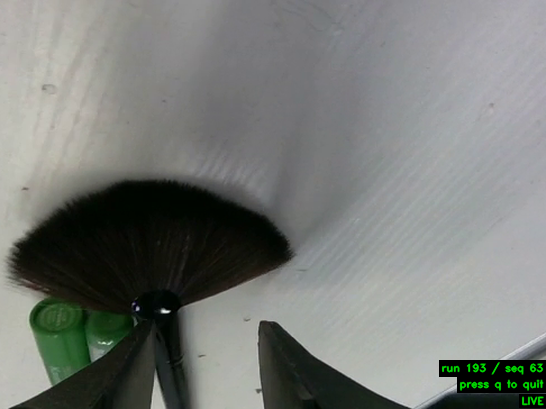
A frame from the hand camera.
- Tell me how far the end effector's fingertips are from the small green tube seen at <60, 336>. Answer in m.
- 0.051 meters
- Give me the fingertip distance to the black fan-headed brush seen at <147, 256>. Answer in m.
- 0.035 meters
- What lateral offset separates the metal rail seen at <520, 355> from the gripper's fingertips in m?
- right by 0.131 meters
